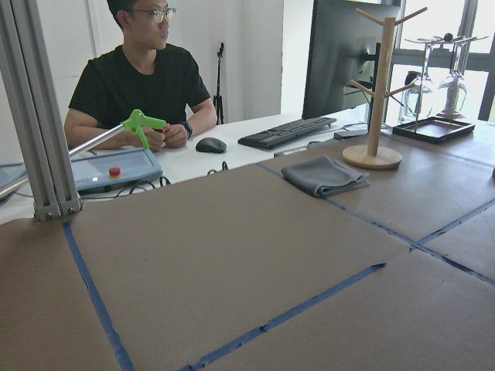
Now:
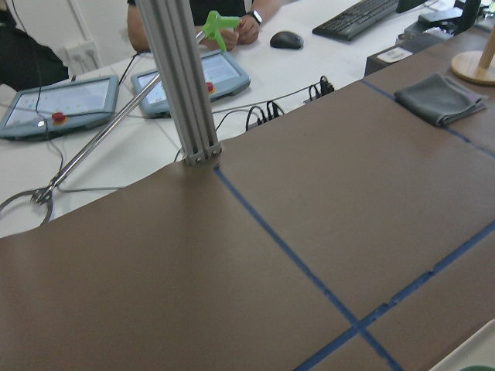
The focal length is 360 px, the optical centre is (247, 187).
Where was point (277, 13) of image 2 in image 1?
[210, 129]
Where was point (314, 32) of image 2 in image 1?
[239, 142]
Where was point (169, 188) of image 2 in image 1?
[2, 240]
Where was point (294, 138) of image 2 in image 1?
[166, 203]
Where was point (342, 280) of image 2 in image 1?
[149, 335]
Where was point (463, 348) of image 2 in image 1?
out of view
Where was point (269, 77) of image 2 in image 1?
[185, 171]
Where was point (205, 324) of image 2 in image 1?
out of view
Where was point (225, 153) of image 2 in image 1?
[85, 211]
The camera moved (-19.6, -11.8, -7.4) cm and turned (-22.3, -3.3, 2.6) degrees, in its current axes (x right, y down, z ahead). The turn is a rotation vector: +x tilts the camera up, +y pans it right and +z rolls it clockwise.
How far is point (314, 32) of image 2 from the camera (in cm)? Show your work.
Same point in image 1: (239, 142)
Lens distortion: small
Corrected for the turn = (239, 142) rotated by (22.3, 3.3, -2.6) degrees = (255, -16)
Parallax in x = 255 - 314 = -59 px
Pixels from centre = 255 - 247 = 8 px
Depth = (focal length * move right - pixels from centre * move ahead) / parallax = (360 * (-19.6) - 8 * (-7.4)) / (-59) = (-7056 - (-59.2)) / (-59) = -6996.8 / (-59) = 118.6 cm
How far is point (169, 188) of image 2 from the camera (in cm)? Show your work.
Same point in image 1: (2, 240)
Lens distortion: small
Corrected for the turn = (2, 240) rotated by (22.3, 3.3, -2.6) degrees = (28, 109)
Parallax in x = 28 - 169 = -141 px
Pixels from centre = 28 - 247 = -219 px
Depth = (focal length * move right - pixels from centre * move ahead) / parallax = (360 * (-19.6) - (-219) * (-7.4)) / (-141) = (-7056 - 1620.6) / (-141) = -8676.6 / (-141) = 61.5 cm
